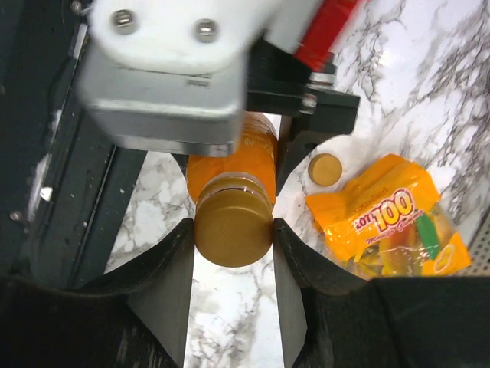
Filling the blank in 'the orange juice bottle seen at x=232, y=188 is to the ___ of the golden cap seen at x=325, y=166', which word makes it false, right or left?
right
Counting the orange juice bottle seen at x=232, y=188 and the golden cap seen at x=325, y=166, how many lie further left in the image than the golden cap seen at x=325, y=166: none or one?
one
If a second camera were placed far out along the first camera's view direction, facing back at it, which object would it see as closer, the golden cap seen at x=325, y=166 or the orange juice bottle seen at x=232, y=188?
the golden cap
If two balls were rolled at equal speed straight from the camera, one to the orange juice bottle seen at x=232, y=188 and one to the golden cap seen at x=325, y=166, which object would be hit later, the orange juice bottle seen at x=232, y=188 or the golden cap seen at x=325, y=166?
the golden cap
